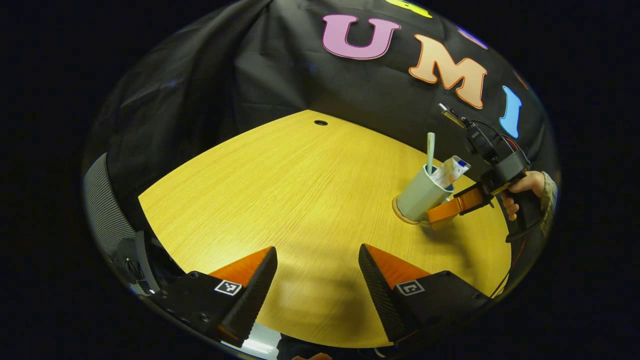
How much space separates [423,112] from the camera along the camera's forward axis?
1.487 feet

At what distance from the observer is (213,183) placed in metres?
0.24

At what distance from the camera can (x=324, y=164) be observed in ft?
1.17

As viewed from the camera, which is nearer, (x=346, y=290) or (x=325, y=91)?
(x=346, y=290)

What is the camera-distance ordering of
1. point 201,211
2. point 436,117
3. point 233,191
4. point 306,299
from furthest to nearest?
point 436,117 → point 233,191 → point 201,211 → point 306,299

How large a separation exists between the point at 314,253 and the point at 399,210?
18.8cm

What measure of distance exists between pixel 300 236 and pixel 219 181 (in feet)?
0.59

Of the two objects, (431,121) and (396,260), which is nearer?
(396,260)

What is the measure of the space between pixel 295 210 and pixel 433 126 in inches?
24.52

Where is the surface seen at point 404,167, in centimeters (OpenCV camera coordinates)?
(25.7, -5.7, 43.4)

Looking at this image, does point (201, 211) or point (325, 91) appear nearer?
point (201, 211)

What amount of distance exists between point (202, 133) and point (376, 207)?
0.80 metres

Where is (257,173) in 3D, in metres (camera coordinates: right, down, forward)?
(-0.119, -0.023, 0.290)

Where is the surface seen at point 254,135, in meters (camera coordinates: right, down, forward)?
(-0.180, -0.151, 0.398)

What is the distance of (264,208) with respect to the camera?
0.23 metres

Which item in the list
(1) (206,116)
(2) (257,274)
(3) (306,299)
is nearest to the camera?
(2) (257,274)

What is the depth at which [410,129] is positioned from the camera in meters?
0.54

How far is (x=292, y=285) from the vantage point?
0.15m

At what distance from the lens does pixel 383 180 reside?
0.36m

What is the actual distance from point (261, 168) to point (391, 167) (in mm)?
338

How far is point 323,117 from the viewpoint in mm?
607

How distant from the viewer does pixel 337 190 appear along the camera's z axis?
0.983 feet

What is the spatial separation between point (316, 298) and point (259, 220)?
0.475 feet
